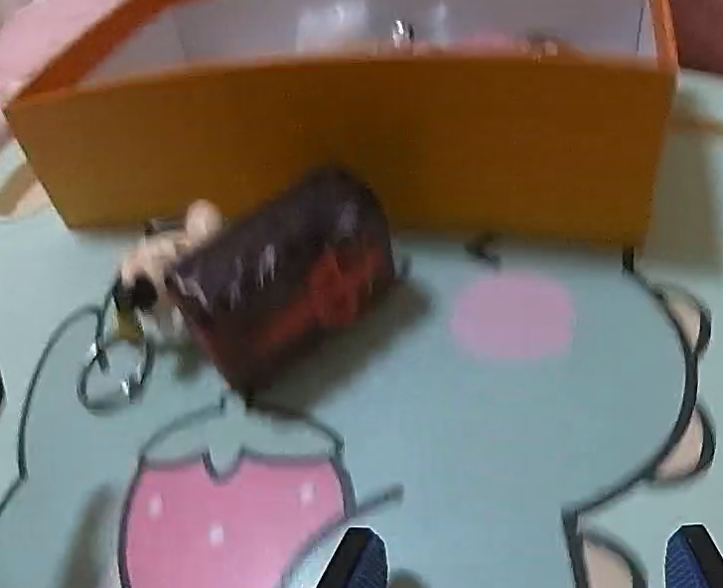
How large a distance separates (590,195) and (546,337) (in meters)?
0.044

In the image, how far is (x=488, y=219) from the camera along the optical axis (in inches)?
7.29

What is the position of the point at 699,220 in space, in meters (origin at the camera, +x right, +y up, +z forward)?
(0.112, 0.028, 0.183)

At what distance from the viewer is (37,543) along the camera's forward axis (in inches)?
5.96

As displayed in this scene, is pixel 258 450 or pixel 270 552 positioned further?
pixel 258 450

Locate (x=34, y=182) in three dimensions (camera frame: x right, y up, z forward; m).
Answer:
(-0.190, 0.068, 0.311)

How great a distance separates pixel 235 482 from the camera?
0.151 metres

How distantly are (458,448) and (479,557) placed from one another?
2.9 centimetres

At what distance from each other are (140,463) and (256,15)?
0.222 m

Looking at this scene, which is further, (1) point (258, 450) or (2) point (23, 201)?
(2) point (23, 201)

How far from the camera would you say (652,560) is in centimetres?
11.4

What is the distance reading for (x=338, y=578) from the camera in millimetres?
93

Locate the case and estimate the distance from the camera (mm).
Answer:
(298, 293), 155 mm

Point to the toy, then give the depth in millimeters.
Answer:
(164,263), 168 millimeters

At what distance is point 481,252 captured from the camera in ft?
0.620

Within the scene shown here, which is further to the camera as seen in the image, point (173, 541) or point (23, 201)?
point (23, 201)

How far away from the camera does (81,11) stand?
40.36 inches

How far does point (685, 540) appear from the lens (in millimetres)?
90
